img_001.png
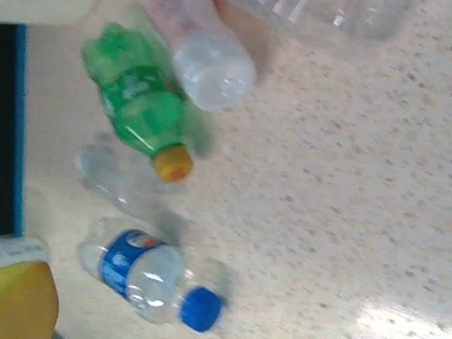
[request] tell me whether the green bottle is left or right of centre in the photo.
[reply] left
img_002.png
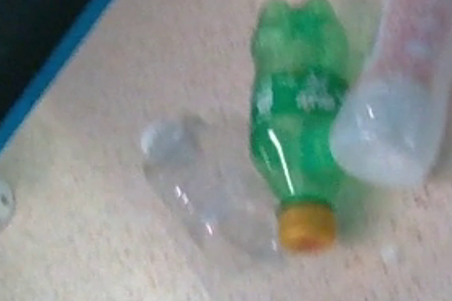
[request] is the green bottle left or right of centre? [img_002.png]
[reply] right
